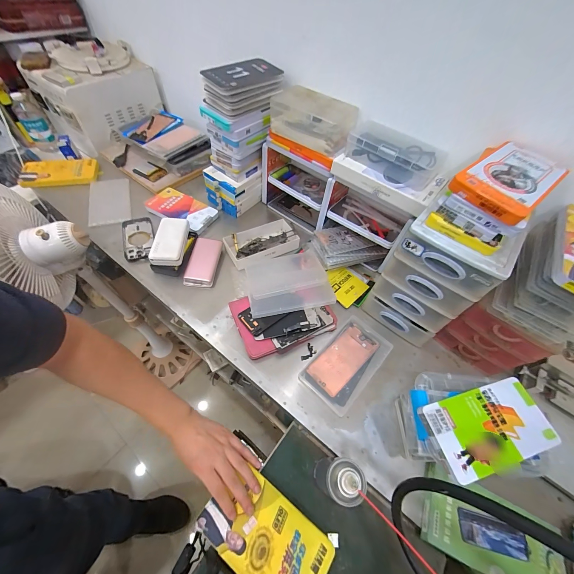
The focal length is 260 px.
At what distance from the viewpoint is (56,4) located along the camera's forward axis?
0.86 metres

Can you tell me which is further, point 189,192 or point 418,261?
point 189,192

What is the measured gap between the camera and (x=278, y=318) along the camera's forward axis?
1.795 feet

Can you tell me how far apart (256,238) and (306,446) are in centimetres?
49.2

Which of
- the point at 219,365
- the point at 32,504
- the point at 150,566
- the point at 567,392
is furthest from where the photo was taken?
the point at 150,566

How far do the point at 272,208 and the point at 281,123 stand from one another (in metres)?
0.24

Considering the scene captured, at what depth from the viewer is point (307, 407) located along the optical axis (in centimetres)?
47.8

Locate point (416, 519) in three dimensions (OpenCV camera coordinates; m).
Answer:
(0.202, 0.364, 0.401)

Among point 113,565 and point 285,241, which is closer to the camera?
point 285,241

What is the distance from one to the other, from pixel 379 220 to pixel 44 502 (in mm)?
848

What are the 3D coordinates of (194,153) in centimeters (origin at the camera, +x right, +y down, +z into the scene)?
(-29.2, -41.9, 80.5)

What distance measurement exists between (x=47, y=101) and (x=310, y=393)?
1.18m

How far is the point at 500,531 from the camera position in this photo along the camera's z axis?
1.257ft

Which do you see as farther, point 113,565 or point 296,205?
point 113,565

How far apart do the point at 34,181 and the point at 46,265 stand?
282mm

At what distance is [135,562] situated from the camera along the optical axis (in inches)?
34.43

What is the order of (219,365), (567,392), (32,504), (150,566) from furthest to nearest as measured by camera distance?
(150,566), (219,365), (567,392), (32,504)

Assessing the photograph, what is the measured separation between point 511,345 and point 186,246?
2.338 feet

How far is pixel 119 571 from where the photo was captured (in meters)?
0.86

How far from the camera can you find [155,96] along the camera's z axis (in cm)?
86.9

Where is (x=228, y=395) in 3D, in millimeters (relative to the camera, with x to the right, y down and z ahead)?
(-273, 505, 1197)

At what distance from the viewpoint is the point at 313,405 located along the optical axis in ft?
1.57

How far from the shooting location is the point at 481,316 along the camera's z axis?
0.46m
